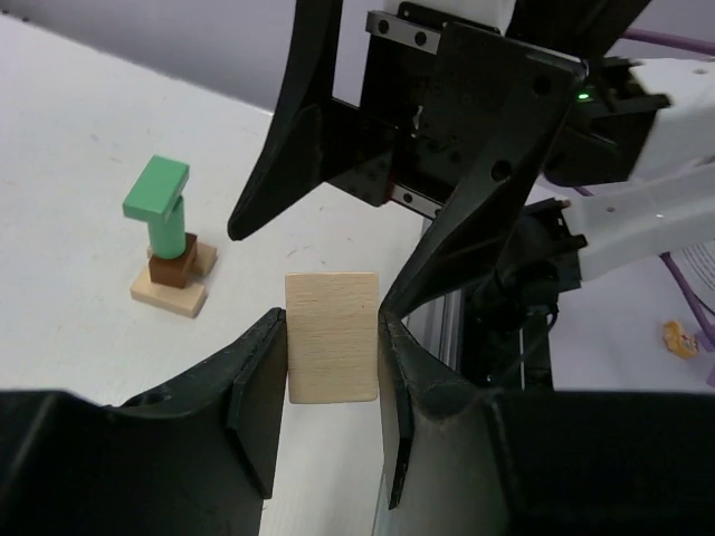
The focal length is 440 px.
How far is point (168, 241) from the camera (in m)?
0.365
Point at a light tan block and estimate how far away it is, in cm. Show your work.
Location: (331, 307)
Endpoints: (332, 273), (332, 402)
Apparent size = 402 − 273 = 129 px
True size ≈ 4.3 cm
Depth = focal length × true size ÷ apparent size = 440 × 4.3 ÷ 129 = 14.7 cm
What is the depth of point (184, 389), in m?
0.079
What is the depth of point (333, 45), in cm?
20.4
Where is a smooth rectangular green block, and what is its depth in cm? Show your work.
Location: (152, 198)
Endpoints: (136, 181), (177, 200)
Apparent size = √((177 − 136)² + (200 − 181)²) = 45 px
True size ≈ 3.3 cm
Depth = focal length × true size ÷ apparent size = 440 × 3.3 ÷ 45 = 32.3 cm
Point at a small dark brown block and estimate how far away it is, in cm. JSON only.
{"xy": [168, 273], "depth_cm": 38.6}
